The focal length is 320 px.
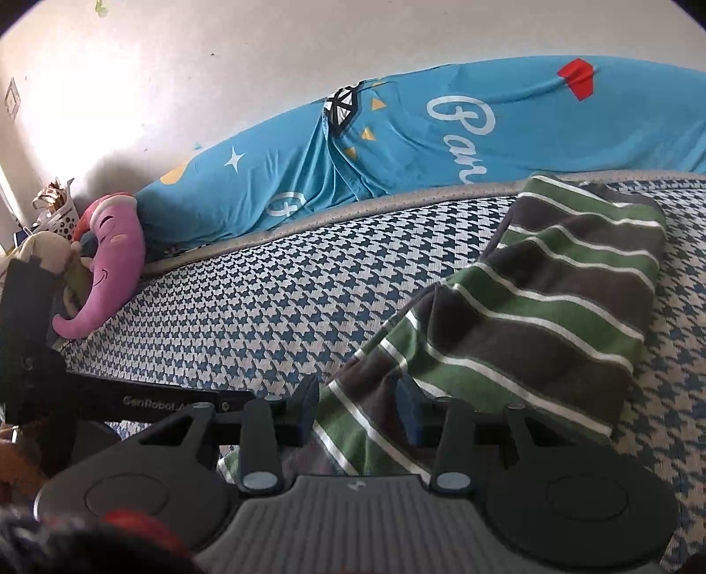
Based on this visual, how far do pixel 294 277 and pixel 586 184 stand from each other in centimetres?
34.3

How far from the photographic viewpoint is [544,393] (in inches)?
6.82

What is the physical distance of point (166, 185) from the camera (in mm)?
561

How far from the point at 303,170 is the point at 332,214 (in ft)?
0.270

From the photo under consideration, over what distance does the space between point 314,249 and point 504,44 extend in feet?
1.349

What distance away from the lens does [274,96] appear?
1.558ft

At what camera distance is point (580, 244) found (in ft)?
0.758

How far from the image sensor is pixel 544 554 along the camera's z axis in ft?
0.109

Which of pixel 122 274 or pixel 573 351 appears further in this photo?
pixel 122 274

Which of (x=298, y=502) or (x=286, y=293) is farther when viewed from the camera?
(x=286, y=293)

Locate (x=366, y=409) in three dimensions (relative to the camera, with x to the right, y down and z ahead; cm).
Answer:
(0.8, 6.9, 21.4)

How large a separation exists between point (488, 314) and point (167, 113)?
0.710m

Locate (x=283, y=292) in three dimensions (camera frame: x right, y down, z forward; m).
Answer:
(-0.080, -0.015, 0.365)

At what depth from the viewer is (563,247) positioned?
0.766 ft

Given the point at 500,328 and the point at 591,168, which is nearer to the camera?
the point at 500,328

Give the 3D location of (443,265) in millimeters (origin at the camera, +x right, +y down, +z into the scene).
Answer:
(83, -38, 301)

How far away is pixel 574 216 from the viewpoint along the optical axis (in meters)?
0.250

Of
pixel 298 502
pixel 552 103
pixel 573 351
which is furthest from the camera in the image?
pixel 552 103

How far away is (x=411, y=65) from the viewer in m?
0.391

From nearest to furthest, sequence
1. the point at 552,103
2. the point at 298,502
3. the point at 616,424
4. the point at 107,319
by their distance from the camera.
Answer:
the point at 298,502, the point at 616,424, the point at 552,103, the point at 107,319

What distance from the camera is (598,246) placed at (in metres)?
0.221

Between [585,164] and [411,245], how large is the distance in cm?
25.9

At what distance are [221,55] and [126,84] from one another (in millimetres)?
290
